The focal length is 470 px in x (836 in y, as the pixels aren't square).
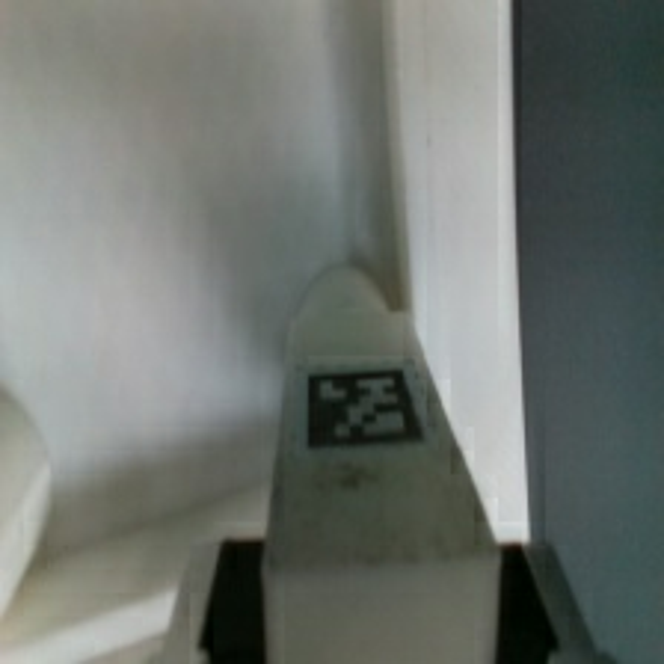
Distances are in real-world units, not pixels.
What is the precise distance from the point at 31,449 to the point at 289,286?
8.8cm

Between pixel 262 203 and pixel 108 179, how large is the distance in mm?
45

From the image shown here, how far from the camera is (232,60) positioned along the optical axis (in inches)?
5.32

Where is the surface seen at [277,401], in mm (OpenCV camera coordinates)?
(-20, 14, 153)

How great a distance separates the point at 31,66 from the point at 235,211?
6.2 cm

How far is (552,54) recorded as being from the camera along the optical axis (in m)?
0.139

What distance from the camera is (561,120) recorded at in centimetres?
14.2

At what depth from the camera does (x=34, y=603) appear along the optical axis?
0.141m

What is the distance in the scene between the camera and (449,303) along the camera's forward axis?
0.121 meters

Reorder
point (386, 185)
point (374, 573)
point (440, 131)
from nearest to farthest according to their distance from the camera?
1. point (374, 573)
2. point (440, 131)
3. point (386, 185)

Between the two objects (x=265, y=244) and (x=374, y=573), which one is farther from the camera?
(x=265, y=244)

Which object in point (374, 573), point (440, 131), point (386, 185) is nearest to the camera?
point (374, 573)

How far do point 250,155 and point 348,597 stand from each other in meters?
0.095

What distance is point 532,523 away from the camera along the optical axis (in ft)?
0.536

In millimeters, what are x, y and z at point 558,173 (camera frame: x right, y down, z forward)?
(68, -27, 145)

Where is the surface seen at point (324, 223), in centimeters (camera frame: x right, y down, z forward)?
(-0.4, -1.8, 14.3)

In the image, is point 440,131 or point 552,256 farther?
point 552,256

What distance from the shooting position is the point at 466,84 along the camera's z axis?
0.367 ft

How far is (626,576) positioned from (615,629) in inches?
0.50

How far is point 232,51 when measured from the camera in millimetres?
135

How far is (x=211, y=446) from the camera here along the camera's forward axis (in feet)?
0.505

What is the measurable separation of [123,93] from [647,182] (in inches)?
6.27
